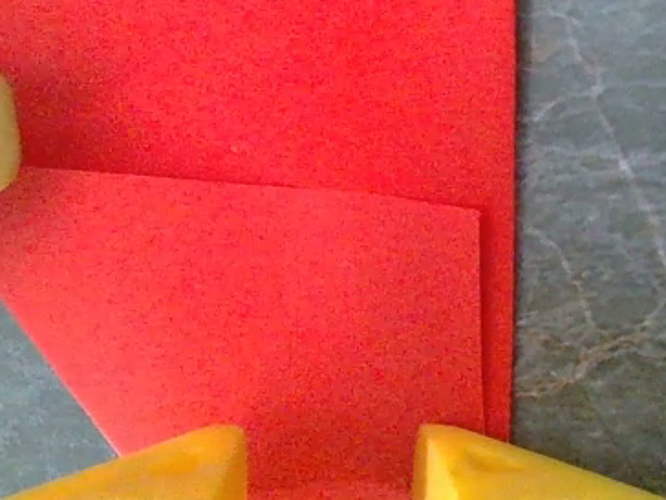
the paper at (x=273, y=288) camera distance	9.6 centimeters
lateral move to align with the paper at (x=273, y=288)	0.8 centimeters left
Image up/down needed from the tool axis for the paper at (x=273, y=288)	up
